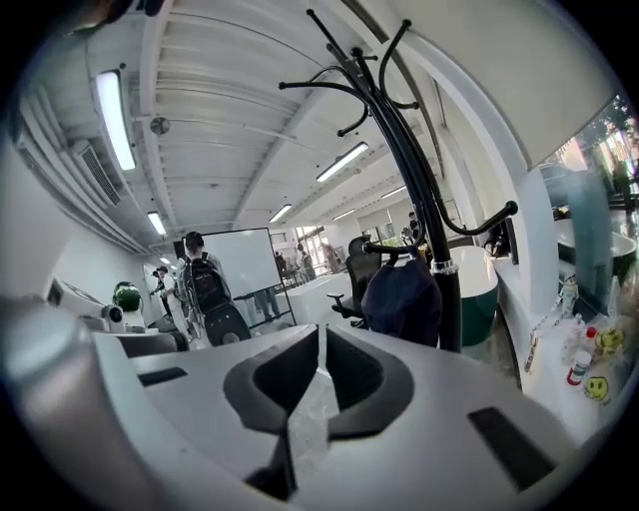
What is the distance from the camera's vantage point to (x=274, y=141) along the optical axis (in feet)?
6.585

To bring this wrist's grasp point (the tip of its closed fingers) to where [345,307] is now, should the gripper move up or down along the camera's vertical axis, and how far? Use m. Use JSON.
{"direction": "down", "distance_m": 0.533}

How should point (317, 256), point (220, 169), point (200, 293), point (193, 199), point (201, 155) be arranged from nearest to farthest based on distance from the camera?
point (200, 293) < point (201, 155) < point (220, 169) < point (193, 199) < point (317, 256)

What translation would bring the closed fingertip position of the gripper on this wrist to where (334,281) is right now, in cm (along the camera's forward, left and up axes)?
(271.7, -28.8, -50.1)

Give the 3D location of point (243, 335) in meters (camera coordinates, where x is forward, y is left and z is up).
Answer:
(1.184, 0.701, -0.757)

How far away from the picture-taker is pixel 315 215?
436.0cm

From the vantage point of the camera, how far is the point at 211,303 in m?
1.086

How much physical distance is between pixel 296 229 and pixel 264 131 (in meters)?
2.851

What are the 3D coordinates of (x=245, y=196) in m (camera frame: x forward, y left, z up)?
(3.253, 1.788, 1.354)

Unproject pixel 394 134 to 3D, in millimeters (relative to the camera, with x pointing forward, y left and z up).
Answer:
(242, -152, 242)

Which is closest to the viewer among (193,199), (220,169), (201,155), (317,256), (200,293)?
(200,293)

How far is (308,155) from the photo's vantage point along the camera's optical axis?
2507 mm

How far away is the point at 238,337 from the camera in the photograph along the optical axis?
45.32 inches

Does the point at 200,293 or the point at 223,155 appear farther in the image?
the point at 223,155

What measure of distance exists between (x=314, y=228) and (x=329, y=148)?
7.206 feet

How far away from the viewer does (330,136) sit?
7.106 feet

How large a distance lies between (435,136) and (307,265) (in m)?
4.227

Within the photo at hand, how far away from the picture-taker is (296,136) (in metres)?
1.783

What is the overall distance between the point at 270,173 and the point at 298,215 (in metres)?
1.685

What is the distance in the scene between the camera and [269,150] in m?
2.169

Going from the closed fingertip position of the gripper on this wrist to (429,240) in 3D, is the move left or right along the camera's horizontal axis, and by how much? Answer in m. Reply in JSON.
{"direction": "right", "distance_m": 0.213}

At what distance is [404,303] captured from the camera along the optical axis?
0.655 ft

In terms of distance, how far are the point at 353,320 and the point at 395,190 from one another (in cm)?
366.1

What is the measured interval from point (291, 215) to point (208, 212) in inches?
91.27

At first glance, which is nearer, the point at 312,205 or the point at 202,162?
the point at 202,162

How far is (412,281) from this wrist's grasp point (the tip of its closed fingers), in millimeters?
180

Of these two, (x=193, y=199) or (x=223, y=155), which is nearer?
(x=223, y=155)
